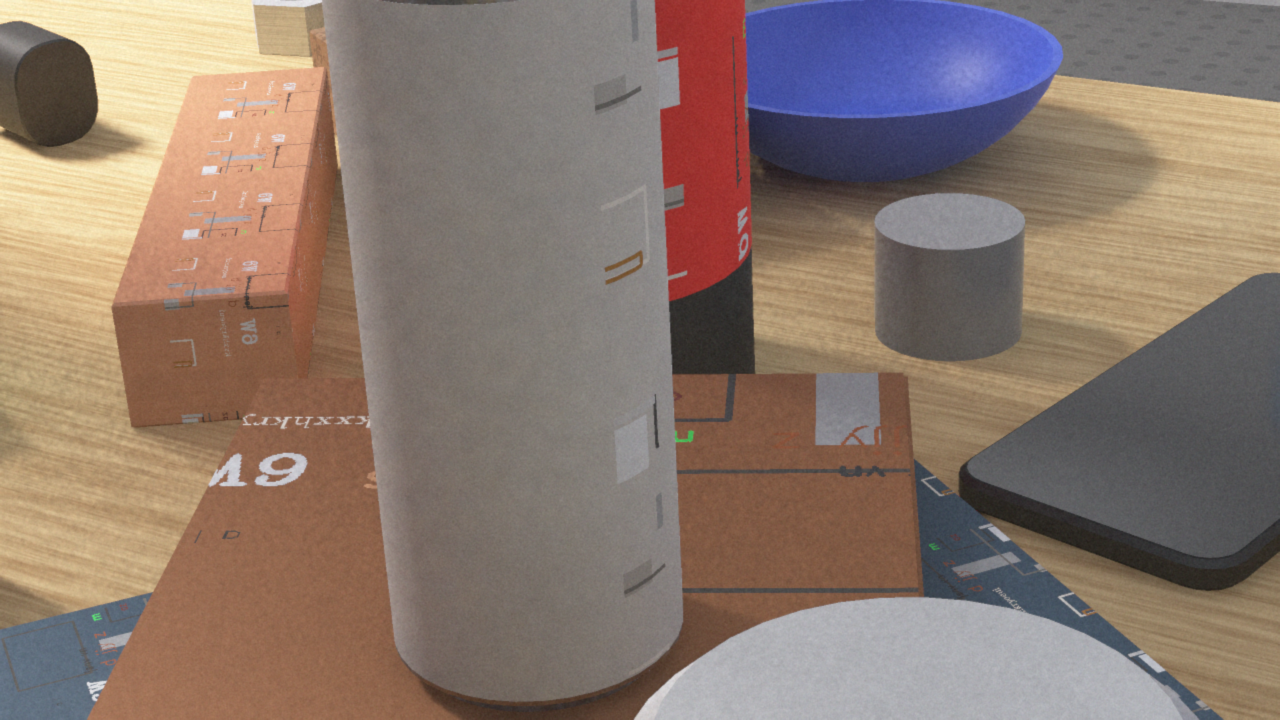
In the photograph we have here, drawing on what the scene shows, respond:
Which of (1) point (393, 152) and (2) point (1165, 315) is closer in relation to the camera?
(1) point (393, 152)

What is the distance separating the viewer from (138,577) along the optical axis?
1.692 feet

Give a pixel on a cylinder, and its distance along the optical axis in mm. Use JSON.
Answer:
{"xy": [949, 276], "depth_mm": 588}

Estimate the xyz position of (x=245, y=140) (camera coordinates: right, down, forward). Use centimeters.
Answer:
(-12.1, -6.7, 67.9)

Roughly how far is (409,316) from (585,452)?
0.037m

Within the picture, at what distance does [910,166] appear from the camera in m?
0.699

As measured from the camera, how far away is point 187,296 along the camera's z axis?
57.2 centimetres

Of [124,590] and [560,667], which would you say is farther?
[124,590]

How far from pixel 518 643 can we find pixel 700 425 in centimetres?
11.7

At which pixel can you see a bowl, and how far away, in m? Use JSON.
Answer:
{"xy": [889, 78], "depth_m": 0.781}

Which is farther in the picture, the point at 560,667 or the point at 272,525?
the point at 272,525

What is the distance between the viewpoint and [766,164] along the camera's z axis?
74.1cm

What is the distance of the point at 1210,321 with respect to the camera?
1.949 ft

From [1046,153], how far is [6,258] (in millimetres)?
340

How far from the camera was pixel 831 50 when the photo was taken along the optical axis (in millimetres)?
786

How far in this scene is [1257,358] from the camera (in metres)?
0.572

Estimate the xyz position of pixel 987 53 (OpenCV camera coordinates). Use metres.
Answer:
(0.120, -0.106, 0.765)

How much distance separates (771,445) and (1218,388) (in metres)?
0.147

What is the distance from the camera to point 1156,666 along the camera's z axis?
420 mm
